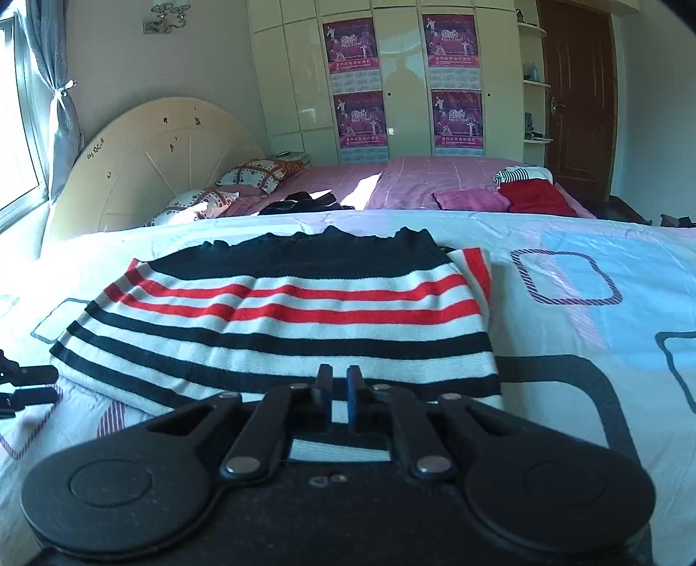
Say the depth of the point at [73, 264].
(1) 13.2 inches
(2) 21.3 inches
(2) 21.3 inches
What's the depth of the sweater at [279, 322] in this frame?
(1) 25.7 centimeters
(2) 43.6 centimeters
(1) 25.7 centimeters
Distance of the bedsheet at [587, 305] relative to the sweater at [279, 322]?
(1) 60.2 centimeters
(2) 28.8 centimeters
(2) 28.8 centimeters
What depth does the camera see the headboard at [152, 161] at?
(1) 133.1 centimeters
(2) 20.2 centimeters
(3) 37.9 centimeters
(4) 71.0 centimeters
(1) 133.1 centimeters
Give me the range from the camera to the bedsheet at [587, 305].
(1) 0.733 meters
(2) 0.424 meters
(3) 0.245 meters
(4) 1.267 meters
(3) 0.245 meters
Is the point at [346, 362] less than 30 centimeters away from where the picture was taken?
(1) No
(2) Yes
(2) Yes
